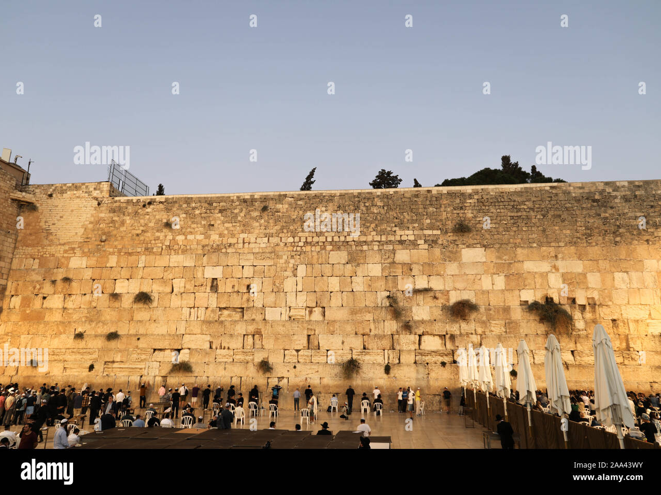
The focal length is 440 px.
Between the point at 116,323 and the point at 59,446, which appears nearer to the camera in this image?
the point at 59,446

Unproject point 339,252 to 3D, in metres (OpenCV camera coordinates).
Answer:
(0.36, 0.19, 16.73)

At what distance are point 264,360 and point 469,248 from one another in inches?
336

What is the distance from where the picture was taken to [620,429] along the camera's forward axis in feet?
18.2

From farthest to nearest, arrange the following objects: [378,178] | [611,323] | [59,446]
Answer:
[378,178] > [611,323] > [59,446]

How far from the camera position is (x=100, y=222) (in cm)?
1812

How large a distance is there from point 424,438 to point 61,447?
7.49 meters

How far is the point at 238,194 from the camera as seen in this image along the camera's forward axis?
58.5 ft

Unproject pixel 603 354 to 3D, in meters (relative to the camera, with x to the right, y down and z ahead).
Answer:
(3.72, 1.47, 6.00)

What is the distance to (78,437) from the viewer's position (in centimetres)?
812

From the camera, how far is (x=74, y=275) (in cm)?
1750

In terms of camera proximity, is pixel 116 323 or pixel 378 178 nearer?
pixel 116 323

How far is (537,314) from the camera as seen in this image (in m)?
15.4

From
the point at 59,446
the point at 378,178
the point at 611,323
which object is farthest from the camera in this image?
the point at 378,178

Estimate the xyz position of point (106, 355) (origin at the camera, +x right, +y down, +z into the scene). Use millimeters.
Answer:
(-8340, 4036, 16384)

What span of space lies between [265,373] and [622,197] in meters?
14.6

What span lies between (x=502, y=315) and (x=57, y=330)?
54.5 ft

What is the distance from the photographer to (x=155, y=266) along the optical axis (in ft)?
56.8

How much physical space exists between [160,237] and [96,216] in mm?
3059

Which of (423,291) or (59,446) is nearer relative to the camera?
(59,446)

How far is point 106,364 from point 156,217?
19.5 ft

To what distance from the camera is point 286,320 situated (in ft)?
53.1

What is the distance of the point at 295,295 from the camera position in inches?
647
